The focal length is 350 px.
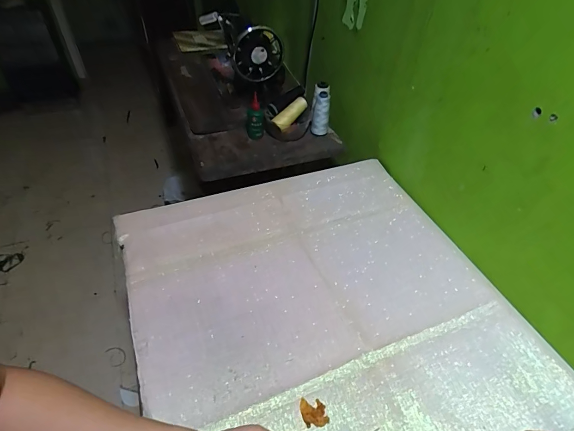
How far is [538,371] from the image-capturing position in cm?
51.9

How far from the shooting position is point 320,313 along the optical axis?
0.59m

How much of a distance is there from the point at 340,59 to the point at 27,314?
1.39 meters

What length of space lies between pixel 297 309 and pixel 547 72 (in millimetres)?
494

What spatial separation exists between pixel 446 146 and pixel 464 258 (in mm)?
218

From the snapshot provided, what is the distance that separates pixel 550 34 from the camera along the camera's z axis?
0.45 meters

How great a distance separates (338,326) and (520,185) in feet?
1.17

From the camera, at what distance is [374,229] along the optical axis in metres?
0.70

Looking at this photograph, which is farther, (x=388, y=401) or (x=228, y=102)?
(x=228, y=102)

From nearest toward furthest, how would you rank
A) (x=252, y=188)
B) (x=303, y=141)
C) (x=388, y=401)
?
(x=388, y=401), (x=252, y=188), (x=303, y=141)

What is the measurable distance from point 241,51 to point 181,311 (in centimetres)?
62.5

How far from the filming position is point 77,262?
4.774ft

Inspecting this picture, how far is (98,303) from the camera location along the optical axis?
1.33 m

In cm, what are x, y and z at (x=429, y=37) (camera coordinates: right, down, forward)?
(25.5, -31.7, 62.8)

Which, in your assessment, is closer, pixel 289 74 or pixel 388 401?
pixel 388 401

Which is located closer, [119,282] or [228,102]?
[228,102]

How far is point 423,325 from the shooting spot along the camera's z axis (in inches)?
22.43

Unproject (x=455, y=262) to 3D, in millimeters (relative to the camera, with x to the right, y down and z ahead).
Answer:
(319, 89, 664)

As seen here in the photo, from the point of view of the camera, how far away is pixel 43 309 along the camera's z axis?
1.30 meters

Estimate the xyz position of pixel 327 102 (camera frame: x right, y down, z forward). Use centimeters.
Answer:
(9.9, -27.5, 86.1)

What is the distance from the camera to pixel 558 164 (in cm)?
47.9

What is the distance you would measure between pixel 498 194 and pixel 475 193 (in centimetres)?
4.8

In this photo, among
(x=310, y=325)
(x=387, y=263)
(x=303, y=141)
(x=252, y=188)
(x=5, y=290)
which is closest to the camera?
(x=310, y=325)
